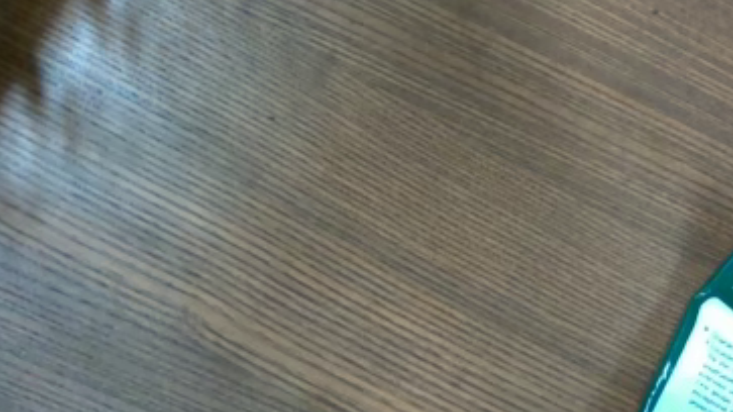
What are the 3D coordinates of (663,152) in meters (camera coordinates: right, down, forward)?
(0.108, -0.019, 0.228)

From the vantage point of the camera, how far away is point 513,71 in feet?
0.75

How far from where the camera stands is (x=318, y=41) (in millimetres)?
225

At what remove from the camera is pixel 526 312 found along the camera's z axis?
0.22m

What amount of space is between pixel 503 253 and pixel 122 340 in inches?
4.96

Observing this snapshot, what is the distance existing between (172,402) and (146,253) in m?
0.05

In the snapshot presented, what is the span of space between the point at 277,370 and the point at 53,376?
0.07 meters

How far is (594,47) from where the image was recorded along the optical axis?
231 millimetres

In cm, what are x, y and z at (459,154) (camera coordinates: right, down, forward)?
(3.2, -1.8, 22.4)

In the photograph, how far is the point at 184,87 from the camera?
0.22 metres

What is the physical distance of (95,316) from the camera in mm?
212

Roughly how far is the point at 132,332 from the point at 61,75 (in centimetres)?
8.5

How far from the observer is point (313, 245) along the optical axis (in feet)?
0.71

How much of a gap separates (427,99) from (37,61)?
0.12 meters

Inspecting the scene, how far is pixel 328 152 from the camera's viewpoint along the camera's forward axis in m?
0.22

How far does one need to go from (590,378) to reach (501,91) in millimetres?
104

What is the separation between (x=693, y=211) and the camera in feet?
0.74

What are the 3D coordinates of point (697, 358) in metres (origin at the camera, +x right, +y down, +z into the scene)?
(0.112, 0.051, 0.210)
